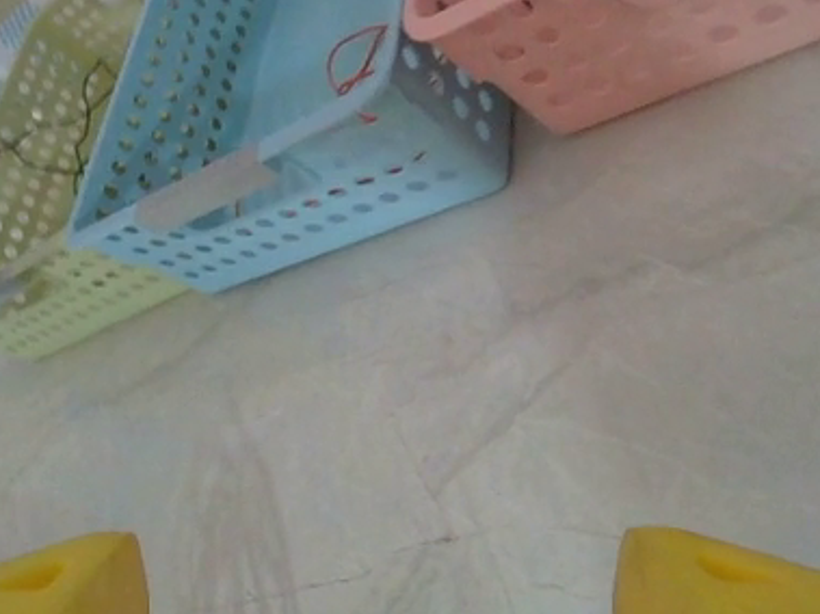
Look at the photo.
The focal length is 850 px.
**Question:** With sorted(objs, key=lambda o: o.x), would the green basket at pixel (7, 288) appear after or before a detection at the image's centre column?
**Answer:** before

**Question:** Hit the blue basket at pixel (284, 94) from its right side, as seen in the image: would it move toward the picture's middle?
**Answer:** no

